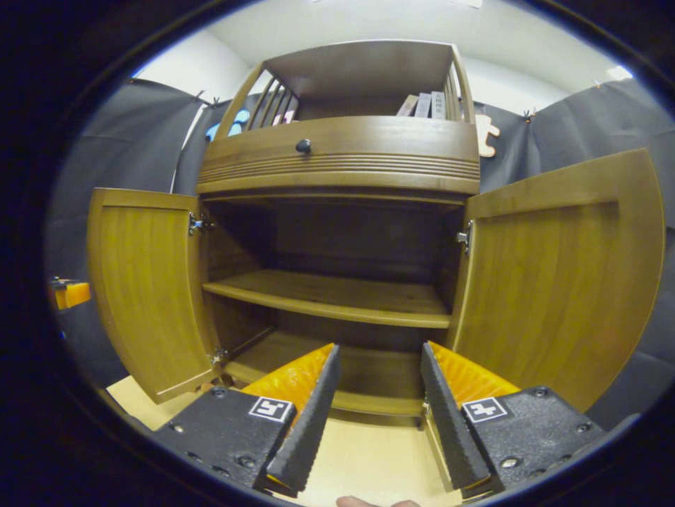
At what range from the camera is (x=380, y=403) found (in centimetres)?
43.4

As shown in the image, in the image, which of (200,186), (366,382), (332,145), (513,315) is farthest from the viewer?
(366,382)

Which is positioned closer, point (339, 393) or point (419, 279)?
point (339, 393)

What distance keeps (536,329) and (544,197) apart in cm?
13.0

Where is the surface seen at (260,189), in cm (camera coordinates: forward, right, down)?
(37.9, -14.3, -13.0)

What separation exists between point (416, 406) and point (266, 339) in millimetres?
549

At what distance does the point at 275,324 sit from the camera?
80.5 centimetres

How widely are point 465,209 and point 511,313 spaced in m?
0.20

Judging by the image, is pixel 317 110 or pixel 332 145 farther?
pixel 317 110

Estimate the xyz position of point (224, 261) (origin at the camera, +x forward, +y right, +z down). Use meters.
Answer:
(0.533, -0.293, 0.021)

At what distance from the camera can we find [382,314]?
1.204 feet

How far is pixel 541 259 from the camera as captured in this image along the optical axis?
132mm

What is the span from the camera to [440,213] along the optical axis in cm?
49.1

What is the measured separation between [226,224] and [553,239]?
2.014 feet

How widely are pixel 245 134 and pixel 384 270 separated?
541mm

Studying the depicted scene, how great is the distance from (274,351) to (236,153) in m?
0.64

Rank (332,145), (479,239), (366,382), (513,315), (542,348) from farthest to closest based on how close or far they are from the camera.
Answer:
(366,382)
(332,145)
(479,239)
(513,315)
(542,348)

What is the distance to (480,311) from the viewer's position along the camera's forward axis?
23.7 centimetres

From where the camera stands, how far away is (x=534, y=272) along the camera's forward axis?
0.14 m

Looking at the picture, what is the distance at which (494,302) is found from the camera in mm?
206

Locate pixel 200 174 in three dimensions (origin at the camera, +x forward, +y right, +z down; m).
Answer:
(0.420, -0.322, -0.198)

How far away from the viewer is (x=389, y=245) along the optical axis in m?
0.64

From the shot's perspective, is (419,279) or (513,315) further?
(419,279)
